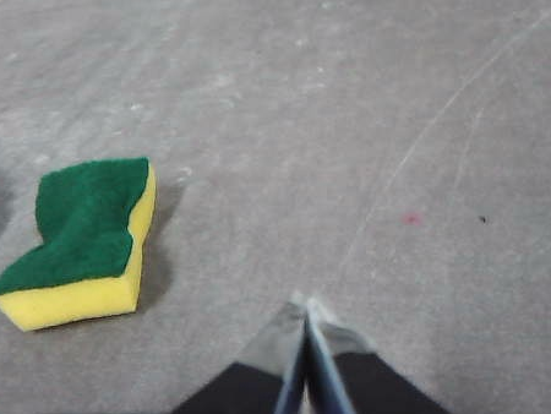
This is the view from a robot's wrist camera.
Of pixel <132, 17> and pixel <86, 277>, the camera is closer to pixel <86, 277>.
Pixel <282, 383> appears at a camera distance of 9.0 cm.
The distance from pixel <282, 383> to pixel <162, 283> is 22.4 cm.
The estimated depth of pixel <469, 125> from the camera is 35.5 cm.
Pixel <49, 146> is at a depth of 45.0 cm.
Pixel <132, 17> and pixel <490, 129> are 46.2 cm apart.
